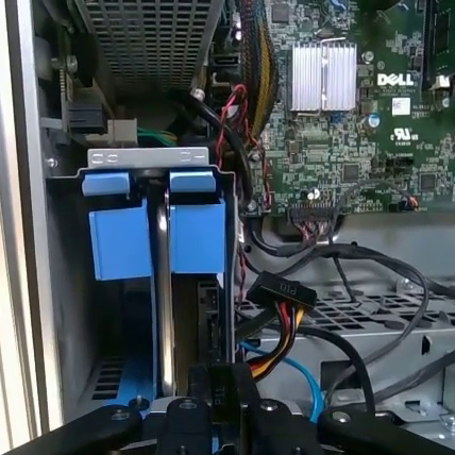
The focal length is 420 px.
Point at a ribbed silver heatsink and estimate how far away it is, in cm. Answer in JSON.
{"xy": [321, 82], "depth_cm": 28.2}
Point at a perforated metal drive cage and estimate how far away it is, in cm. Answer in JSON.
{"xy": [153, 41], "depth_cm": 18.4}
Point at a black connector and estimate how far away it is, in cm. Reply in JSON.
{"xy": [271, 289], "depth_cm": 16.3}
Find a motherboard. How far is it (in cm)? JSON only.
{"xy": [425, 132], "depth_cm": 29.8}
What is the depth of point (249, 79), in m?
0.223
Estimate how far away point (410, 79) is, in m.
0.292
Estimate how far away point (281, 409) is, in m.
0.118
